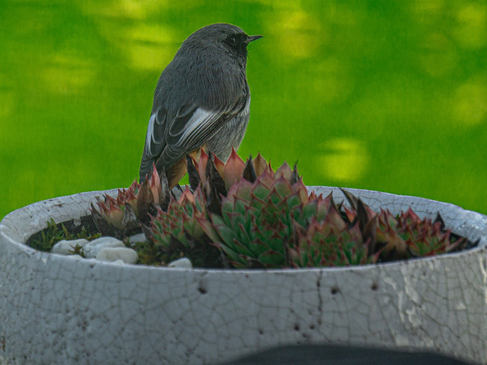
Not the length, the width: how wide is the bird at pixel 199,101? Roughly 6.0 cm.
